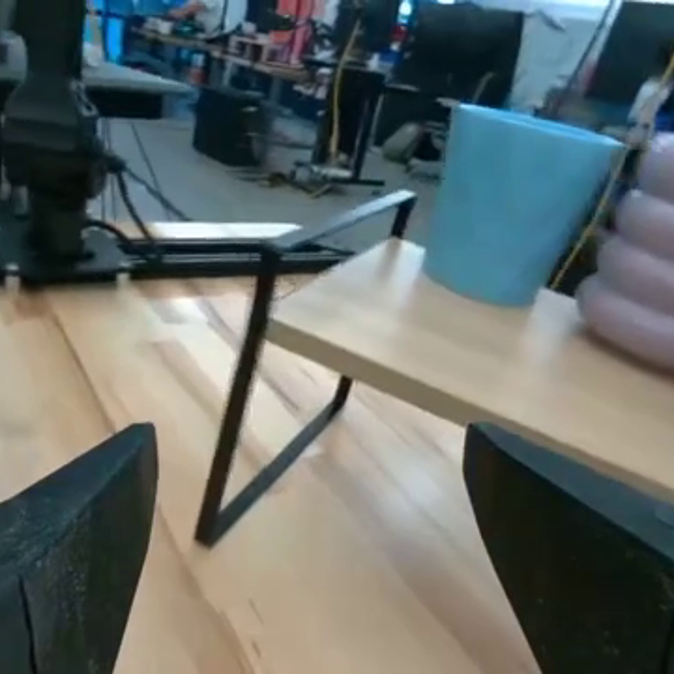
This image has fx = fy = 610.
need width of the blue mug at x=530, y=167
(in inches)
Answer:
Best guess: 3.1 in.
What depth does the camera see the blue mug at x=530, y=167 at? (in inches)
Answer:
12.3 in, roughly.
